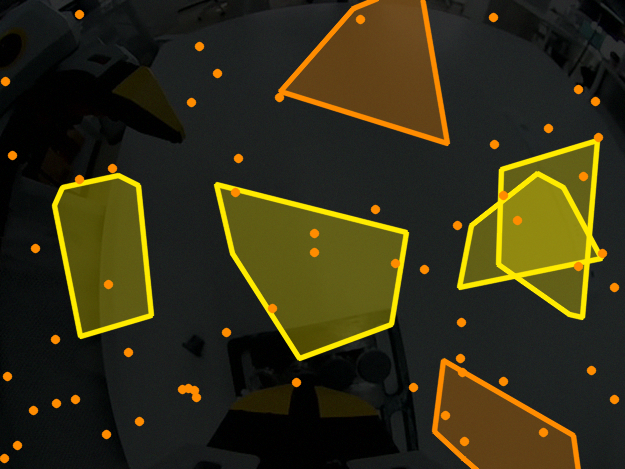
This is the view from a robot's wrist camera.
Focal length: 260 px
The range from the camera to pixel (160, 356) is 19.2 cm.
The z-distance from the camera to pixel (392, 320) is 19.4 cm.
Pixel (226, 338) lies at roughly 19.7 cm from the camera.
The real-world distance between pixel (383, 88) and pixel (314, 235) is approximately 23.2 cm.
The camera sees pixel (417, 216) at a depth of 23.2 cm.
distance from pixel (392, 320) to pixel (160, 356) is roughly 20.8 cm
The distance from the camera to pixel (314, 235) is 22.8 cm.
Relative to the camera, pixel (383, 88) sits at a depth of 30.4 cm.
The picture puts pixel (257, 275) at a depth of 21.7 cm.
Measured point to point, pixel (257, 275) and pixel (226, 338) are 6.0 cm apart.
